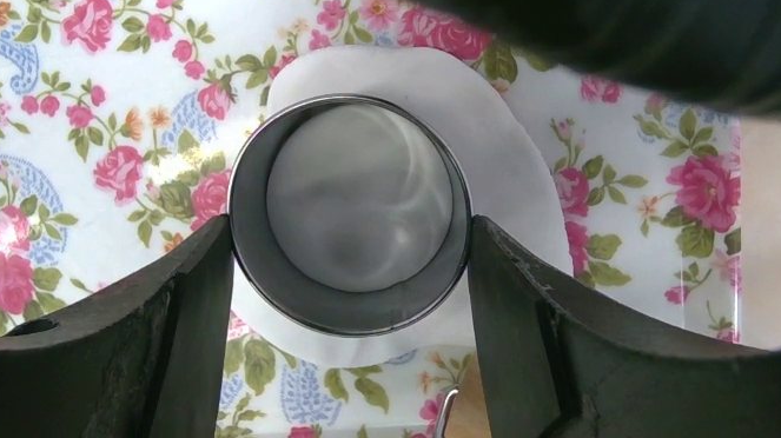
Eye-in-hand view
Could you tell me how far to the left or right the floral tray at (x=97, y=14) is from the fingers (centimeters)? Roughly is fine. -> 9 centimeters to the left
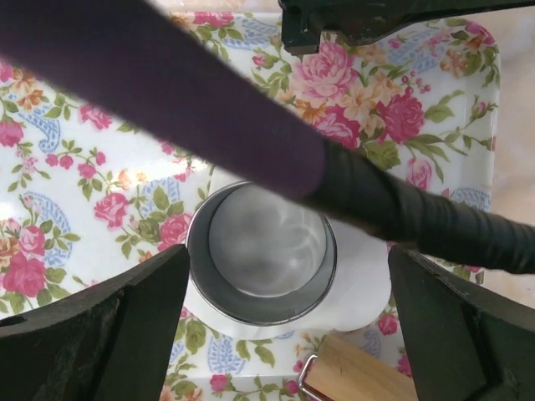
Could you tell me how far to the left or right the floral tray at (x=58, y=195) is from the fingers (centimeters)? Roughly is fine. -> 13 centimeters to the left
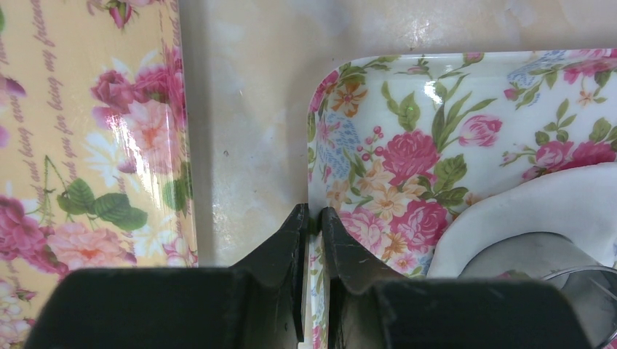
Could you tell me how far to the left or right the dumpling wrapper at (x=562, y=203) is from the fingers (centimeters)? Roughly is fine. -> 12 centimeters to the right
